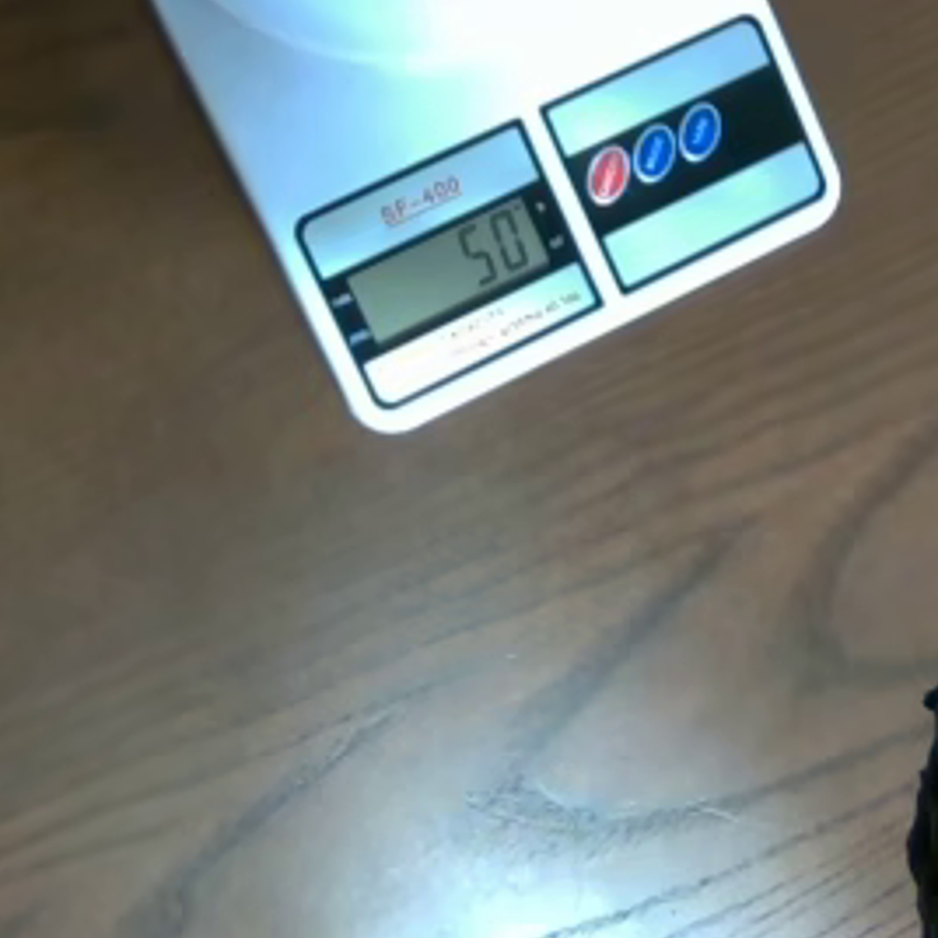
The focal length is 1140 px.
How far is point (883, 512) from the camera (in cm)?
33.0
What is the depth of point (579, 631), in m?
0.32
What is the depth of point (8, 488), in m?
0.30
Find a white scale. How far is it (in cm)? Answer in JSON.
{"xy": [526, 145], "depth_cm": 30.4}
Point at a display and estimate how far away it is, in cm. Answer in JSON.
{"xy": [470, 257], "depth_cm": 30.3}
